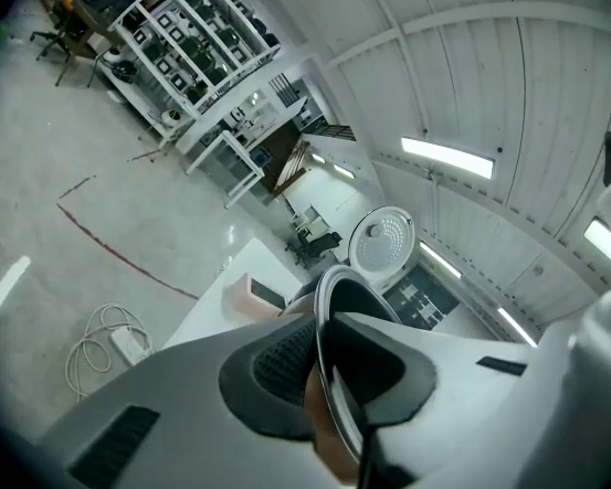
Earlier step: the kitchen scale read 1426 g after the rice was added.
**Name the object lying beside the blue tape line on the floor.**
The tape line is red, not blue; a white coiled cable lies nearest.

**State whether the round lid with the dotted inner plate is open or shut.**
The round lid is open, showing its dotted inner side.

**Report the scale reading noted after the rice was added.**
The scale read 1426 g.

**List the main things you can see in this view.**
A gripper, an open appliance with a round lid, a white table, a coiled white cable, a white shelving rack, chairs and ceiling lights are in view.

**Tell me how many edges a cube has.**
12 edges

**distance from camera to point <176, 194> in m? Leave out the unit.**
1.52

**does the point at <252, 296> sit further than 0.2 metres away from the lens
Return a boolean.**
true

**How far away from the viewer does point <185, 198> sit in m? Leave out the unit.**
1.63

